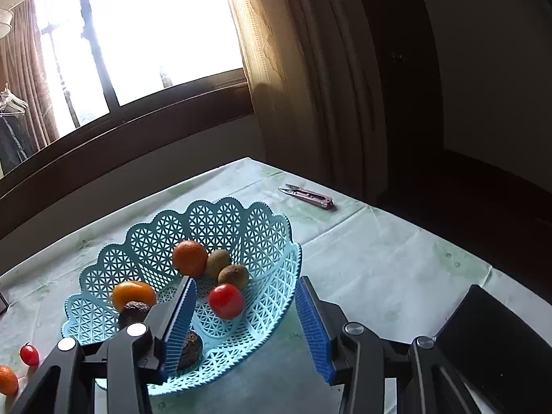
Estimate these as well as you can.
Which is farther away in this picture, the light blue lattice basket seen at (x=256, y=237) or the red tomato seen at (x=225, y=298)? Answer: Looks like the light blue lattice basket.
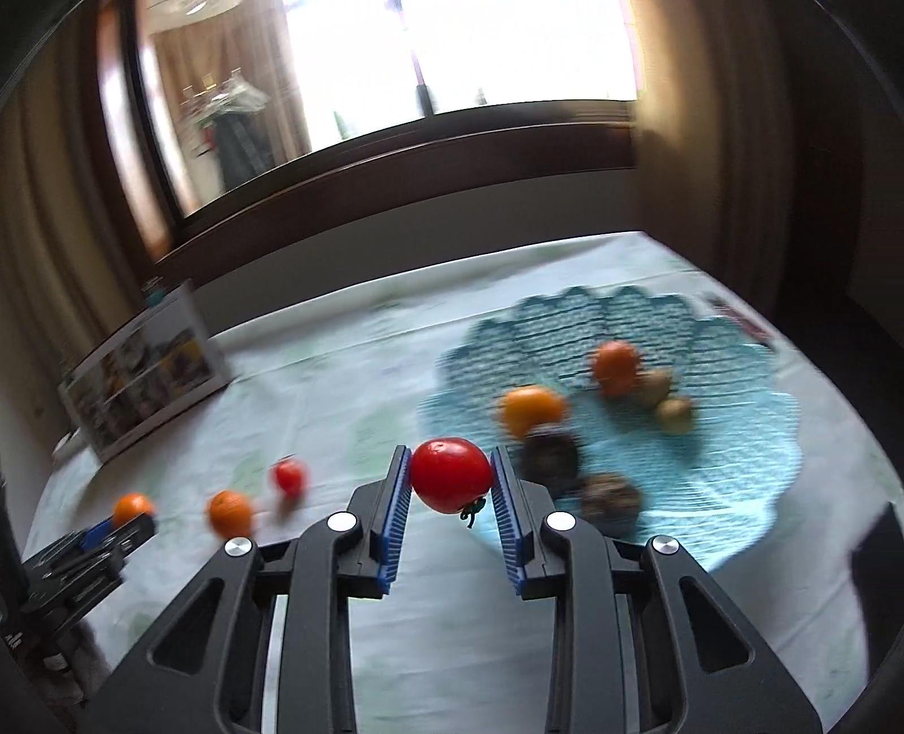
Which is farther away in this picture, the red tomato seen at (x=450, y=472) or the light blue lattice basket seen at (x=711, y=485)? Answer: Looks like the light blue lattice basket.
